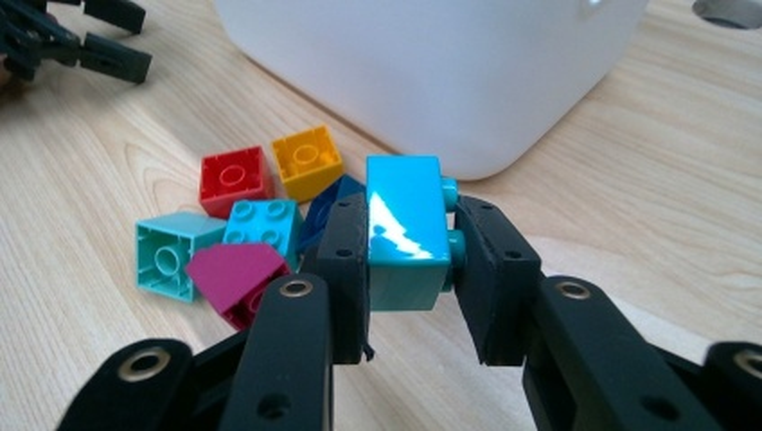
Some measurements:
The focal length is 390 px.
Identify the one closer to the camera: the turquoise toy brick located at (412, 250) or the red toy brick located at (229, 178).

the turquoise toy brick

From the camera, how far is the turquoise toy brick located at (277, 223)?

18.0cm

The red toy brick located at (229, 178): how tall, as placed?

2.3cm

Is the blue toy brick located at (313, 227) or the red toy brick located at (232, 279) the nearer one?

the red toy brick

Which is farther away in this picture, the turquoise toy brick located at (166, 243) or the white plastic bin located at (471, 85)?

the turquoise toy brick

